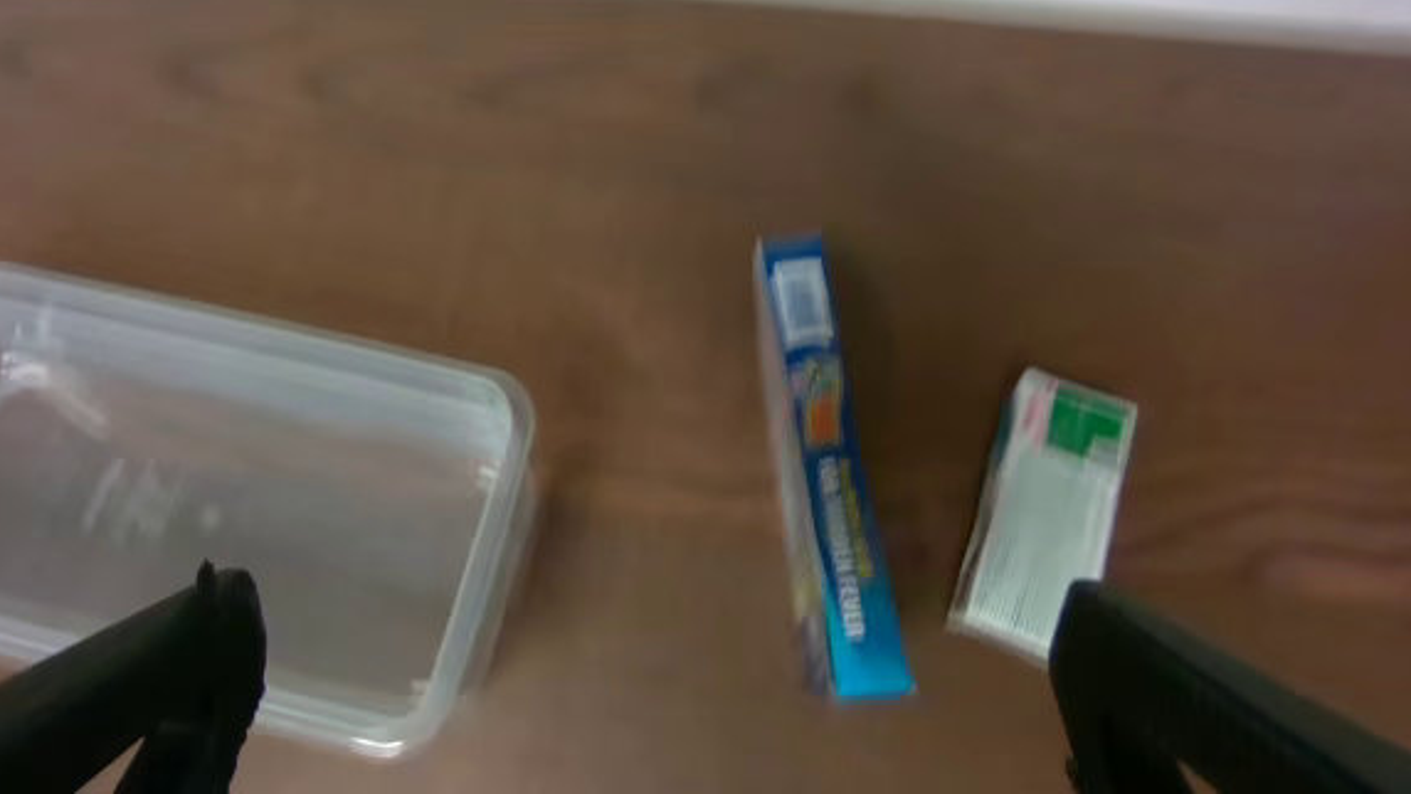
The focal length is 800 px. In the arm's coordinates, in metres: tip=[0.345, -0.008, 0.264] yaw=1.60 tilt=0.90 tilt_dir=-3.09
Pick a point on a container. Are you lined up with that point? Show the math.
Container: pixel (129, 435)
Spot straight below the gripper: (675, 722)
Gap right in the image ≈ -0.270 m
Gap up in the image ≈ 0.127 m
Image right, in the arm's axes = (cos(yaw), sin(yaw)) = (cos(1.60), sin(1.60)) = (-0.029, 1.000)
Image up, in the arm's axes = (-sin(yaw), cos(yaw)) = (-1.000, -0.029)
Move = gap right · image right + gap up · image up = -0.270 · (-0.029, 1.000) + 0.127 · (-1.000, -0.029) = (-0.119, -0.274) m
Target = tip + move = (0.345, -0.008) + (-0.119, -0.274) = (0.226, -0.282) m
Length of the move = √((-0.119)² + (-0.274)²) = 0.299 m
Lined up (within 0.02 m)? 0.299 ≥ 0.02, so no
